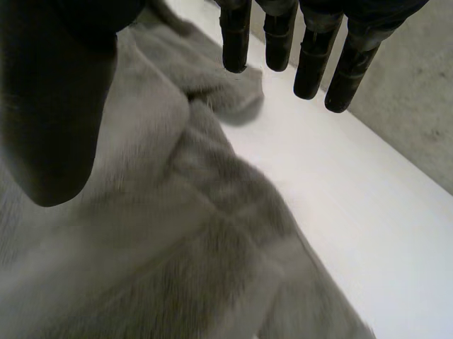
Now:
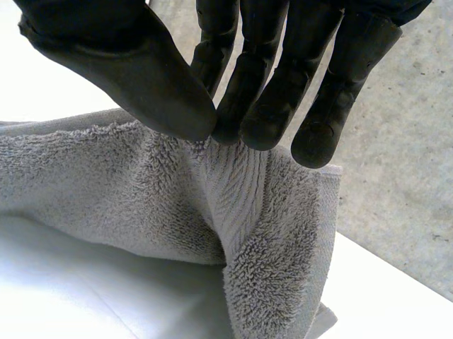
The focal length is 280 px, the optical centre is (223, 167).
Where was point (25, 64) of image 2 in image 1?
out of view
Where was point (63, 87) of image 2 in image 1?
out of view
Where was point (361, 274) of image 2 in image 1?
[444, 212]
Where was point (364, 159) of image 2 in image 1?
out of view
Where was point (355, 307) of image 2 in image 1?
[436, 236]
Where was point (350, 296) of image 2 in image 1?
[431, 226]
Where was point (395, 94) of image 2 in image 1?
out of view
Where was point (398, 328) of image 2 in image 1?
out of view
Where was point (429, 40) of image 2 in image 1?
out of view
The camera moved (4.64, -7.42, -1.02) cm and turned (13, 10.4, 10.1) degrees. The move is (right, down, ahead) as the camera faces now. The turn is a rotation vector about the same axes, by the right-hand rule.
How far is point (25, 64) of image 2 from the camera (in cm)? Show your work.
In image 1: out of view, so can't triangulate
Depth ≈ 71.6 cm
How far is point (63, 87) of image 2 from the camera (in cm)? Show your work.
In image 1: out of view, so can't triangulate
Depth ≈ 77.1 cm
